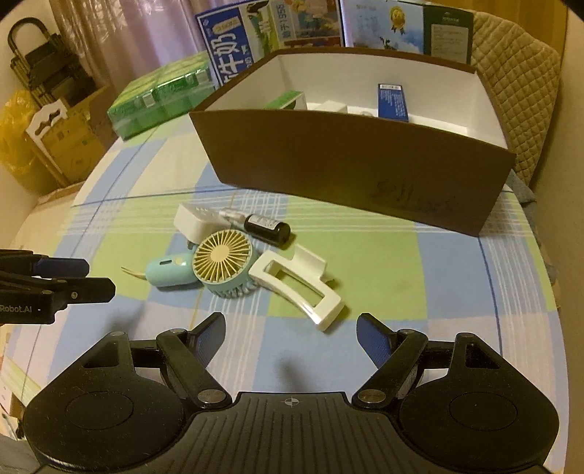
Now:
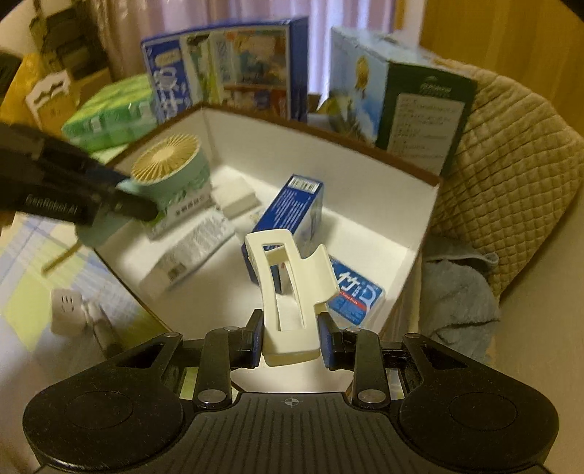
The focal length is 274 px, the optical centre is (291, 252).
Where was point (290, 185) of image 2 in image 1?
[382, 88]
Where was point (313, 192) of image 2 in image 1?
[400, 90]
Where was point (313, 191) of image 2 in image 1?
[399, 89]
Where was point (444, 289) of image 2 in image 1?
hidden
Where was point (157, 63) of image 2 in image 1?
[215, 31]
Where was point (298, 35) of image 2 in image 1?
out of view
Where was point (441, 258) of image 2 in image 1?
hidden
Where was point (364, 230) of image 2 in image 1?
[433, 121]
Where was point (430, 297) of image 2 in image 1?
hidden
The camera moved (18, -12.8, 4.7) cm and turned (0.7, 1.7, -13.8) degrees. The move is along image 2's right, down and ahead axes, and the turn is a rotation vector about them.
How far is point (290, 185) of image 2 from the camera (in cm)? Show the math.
Same point in image 1: (382, 88)
Lens distortion: too large to triangulate
Estimated depth ≈ 29.9 cm
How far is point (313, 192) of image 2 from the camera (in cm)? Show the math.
Same point in image 1: (400, 90)
Lens distortion: too large to triangulate
Estimated depth ≈ 29.2 cm
